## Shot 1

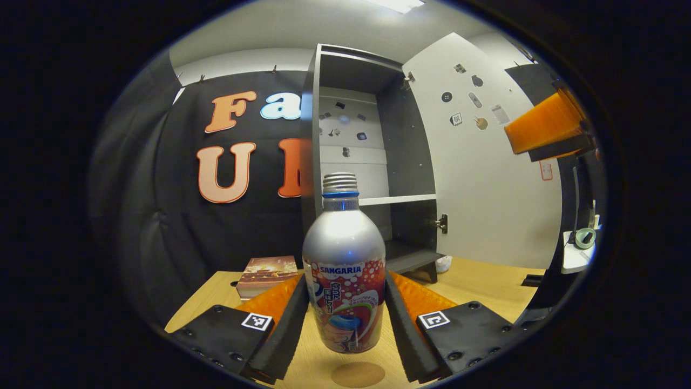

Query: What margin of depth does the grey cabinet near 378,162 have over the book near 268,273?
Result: Depth difference is 11.2 inches.
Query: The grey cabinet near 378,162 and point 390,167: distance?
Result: Around 2.2 inches.
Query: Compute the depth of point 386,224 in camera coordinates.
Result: Estimated at 26.2 inches.
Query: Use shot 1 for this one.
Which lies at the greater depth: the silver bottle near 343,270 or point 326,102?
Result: Point 326,102, I'd say.
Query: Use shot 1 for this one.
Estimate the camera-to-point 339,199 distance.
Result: Depth: 4.6 inches.
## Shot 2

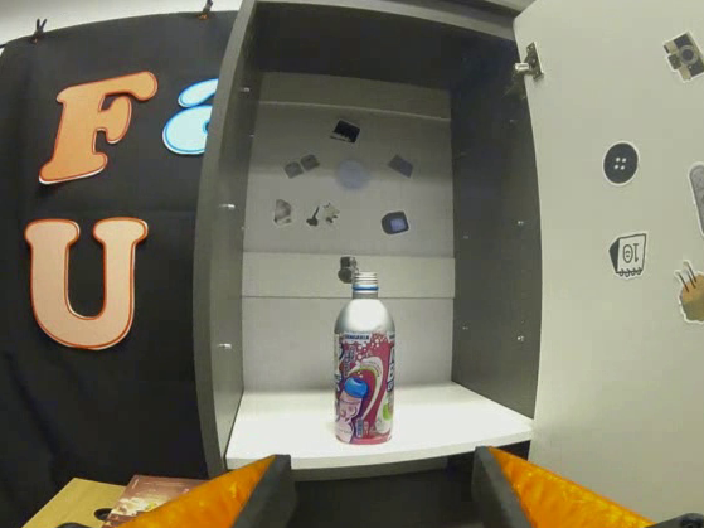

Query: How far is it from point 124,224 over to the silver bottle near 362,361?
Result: Looks like 24.0 inches.
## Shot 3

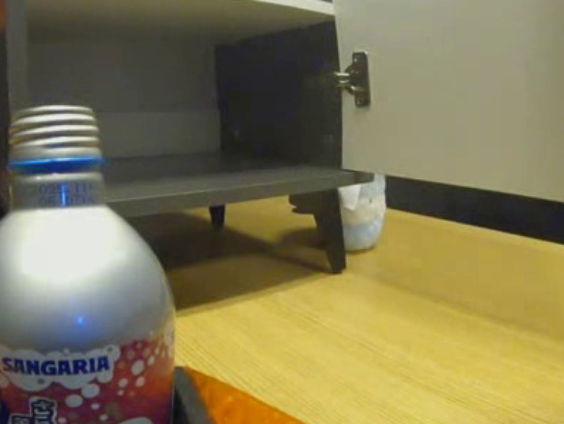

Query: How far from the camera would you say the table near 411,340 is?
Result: I'd say 15.6 inches.
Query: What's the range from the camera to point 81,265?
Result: Maybe 3.9 inches.
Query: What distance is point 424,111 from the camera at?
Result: Somewhere near 16.2 inches.
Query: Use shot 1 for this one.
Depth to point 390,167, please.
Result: About 26.7 inches from the camera.
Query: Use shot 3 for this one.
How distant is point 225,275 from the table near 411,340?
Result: Approximately 9.4 inches.
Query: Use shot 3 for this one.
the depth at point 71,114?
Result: Around 4.2 inches.
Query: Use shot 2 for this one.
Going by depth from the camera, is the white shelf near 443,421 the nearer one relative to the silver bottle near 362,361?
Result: No
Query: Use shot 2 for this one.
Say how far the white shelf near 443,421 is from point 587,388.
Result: I get 7.1 inches.
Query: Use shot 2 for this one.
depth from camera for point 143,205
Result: I'd estimate 28.5 inches.
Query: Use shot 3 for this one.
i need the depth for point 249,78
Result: Somewhere near 23.4 inches.
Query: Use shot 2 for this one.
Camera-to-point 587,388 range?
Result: 12.5 inches from the camera.
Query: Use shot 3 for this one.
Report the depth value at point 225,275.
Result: Its depth is about 20.7 inches.
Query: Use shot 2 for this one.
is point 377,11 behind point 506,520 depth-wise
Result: Yes
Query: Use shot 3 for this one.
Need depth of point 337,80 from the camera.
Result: I'd say 18.4 inches.
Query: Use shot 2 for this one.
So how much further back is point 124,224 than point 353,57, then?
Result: Just about 5.9 inches.
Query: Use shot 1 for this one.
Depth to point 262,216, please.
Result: Estimated at 26.2 inches.
